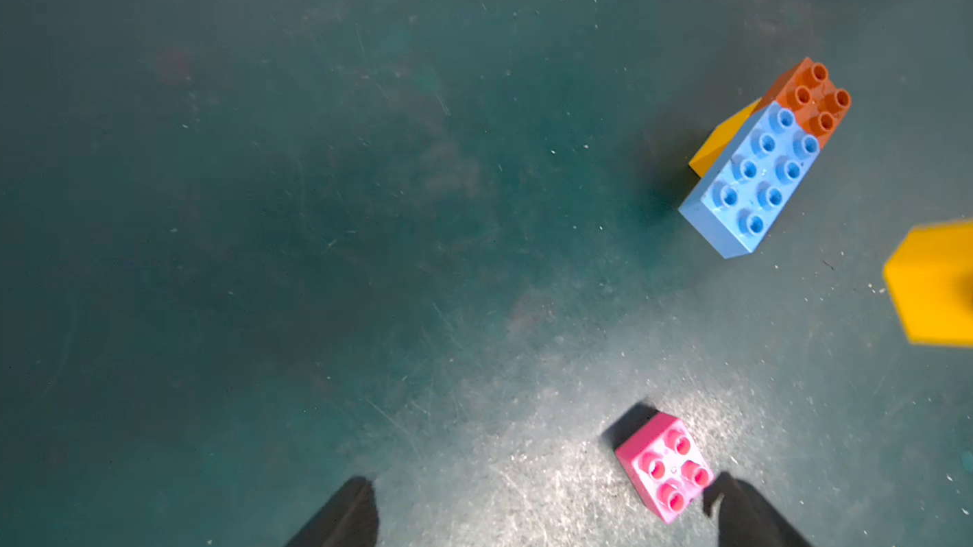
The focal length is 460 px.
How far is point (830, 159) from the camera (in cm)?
28.4
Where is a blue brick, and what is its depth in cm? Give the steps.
Location: (736, 201)
Endpoints: (707, 239), (797, 124)
Span in pixels = √((797 − 707)² + (239 − 124)²) = 146 px
Real span ≈ 6.3 cm
Depth = focal length × real span ÷ span in pixels = 460 × 6.3 ÷ 146 = 19.8 cm
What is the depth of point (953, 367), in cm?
28.8
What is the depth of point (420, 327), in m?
0.206
